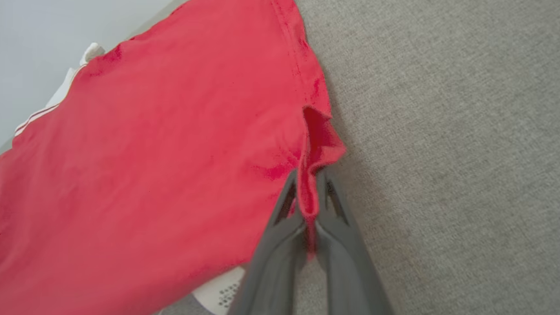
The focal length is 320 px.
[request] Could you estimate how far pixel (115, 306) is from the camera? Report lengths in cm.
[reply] Approx. 19.7 cm.
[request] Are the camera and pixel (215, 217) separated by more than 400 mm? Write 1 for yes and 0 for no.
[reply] 0
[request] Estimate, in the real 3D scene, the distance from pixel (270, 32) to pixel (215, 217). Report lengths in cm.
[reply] Approx. 13.9 cm.
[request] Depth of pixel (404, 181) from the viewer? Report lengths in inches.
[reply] Approx. 5.7 in.
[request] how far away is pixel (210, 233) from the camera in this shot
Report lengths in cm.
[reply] Approx. 17.9 cm.
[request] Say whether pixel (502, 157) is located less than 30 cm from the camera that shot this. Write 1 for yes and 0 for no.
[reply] 1
